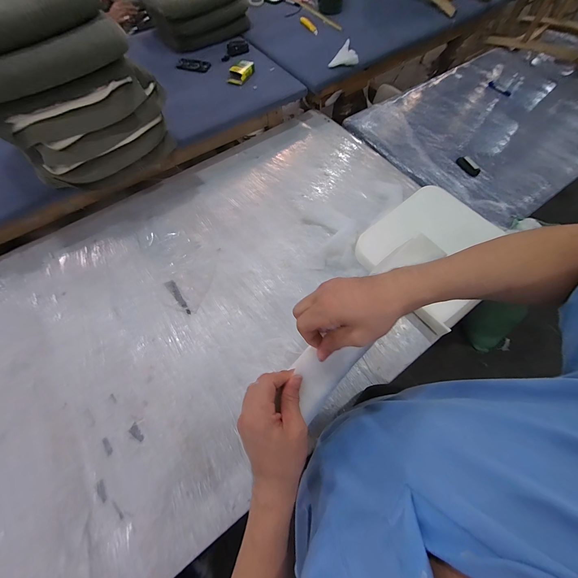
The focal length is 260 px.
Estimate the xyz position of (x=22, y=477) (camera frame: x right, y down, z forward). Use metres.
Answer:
(-0.703, 0.498, 0.673)

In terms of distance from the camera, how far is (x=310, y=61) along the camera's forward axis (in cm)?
126.0

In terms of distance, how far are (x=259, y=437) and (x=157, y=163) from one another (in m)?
1.122

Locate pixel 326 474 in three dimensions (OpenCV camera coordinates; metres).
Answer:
(0.048, 0.237, 0.327)

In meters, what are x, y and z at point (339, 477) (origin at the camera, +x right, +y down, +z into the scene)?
(0.059, 0.220, 0.298)

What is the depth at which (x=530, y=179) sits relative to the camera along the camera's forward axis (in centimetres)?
108.2

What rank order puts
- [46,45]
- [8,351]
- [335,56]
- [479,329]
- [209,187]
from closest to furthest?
1. [46,45]
2. [8,351]
3. [209,187]
4. [335,56]
5. [479,329]

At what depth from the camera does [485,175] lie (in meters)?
1.100

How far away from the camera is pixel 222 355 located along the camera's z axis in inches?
32.12

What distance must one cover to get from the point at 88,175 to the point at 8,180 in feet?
1.354

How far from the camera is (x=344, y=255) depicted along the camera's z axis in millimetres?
932

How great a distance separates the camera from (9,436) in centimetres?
71.4

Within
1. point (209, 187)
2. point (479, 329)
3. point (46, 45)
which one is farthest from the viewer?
point (479, 329)

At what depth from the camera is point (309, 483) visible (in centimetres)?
36.3

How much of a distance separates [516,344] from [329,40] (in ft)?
6.239

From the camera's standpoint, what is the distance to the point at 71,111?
29.27 inches

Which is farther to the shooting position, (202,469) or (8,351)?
(8,351)

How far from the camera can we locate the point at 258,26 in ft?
4.655

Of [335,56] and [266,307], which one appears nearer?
[266,307]

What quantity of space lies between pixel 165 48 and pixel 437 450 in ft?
6.180

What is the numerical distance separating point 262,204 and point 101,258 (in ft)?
2.145

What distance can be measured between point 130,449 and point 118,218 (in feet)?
2.713

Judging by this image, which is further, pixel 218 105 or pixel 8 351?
pixel 218 105
